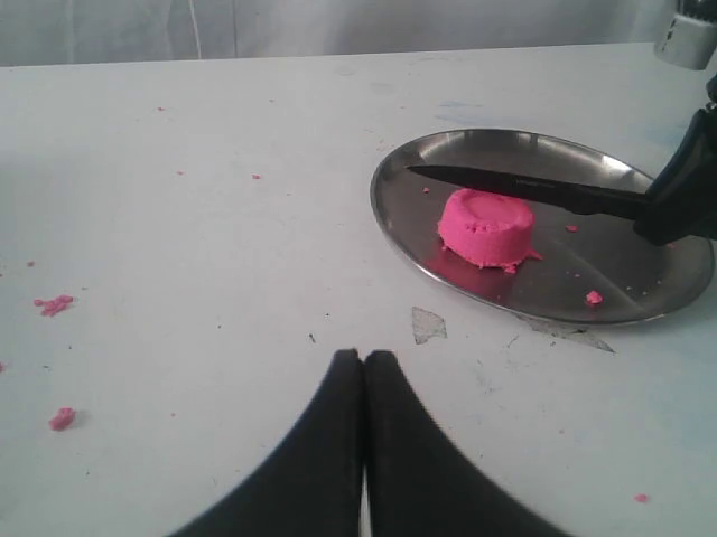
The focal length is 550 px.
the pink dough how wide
Around 66mm
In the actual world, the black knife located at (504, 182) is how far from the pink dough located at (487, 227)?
Around 33mm
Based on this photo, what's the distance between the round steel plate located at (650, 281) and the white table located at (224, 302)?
Around 289mm
